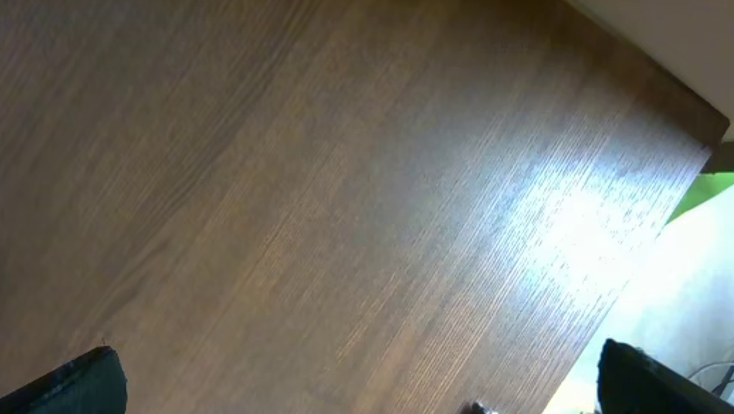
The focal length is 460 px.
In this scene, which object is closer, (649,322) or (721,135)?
(721,135)

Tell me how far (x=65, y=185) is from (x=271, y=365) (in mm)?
240

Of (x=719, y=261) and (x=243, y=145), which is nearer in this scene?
(x=243, y=145)

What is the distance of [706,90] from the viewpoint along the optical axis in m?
0.443

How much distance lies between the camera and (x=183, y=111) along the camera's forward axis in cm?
39.1

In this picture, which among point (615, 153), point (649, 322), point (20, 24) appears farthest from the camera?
point (649, 322)

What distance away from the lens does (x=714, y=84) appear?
43.1 centimetres

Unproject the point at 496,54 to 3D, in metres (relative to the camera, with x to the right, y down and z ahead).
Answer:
(0.119, -0.140, 0.427)

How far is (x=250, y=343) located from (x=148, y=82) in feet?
0.809

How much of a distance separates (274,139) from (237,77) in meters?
0.063

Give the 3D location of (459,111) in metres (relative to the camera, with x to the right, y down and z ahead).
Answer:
(0.084, -0.087, 0.425)

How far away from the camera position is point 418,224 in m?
0.426

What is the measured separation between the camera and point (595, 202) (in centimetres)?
44.8

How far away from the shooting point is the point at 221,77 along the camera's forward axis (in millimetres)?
394

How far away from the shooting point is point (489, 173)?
0.432 meters

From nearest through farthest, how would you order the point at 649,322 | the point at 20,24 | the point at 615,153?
the point at 20,24 → the point at 615,153 → the point at 649,322

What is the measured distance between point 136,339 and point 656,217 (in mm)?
500

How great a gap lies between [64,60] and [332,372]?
361 millimetres

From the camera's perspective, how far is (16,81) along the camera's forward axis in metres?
0.372

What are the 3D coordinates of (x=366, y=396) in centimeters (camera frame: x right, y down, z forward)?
(-0.1, 17.6, 42.9)

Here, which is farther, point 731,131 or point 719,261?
point 719,261

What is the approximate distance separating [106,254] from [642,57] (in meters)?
0.525

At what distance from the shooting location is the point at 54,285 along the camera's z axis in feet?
1.264
